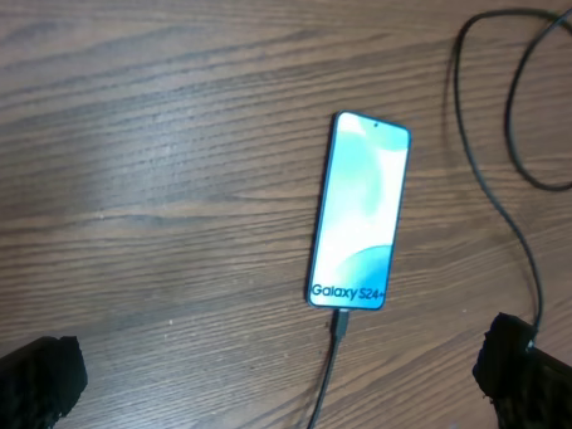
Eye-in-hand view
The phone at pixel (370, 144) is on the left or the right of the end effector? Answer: right
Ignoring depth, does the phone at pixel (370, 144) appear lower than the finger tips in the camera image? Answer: no
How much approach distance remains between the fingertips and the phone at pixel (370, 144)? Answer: 254 mm
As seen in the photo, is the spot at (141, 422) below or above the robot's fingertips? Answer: below
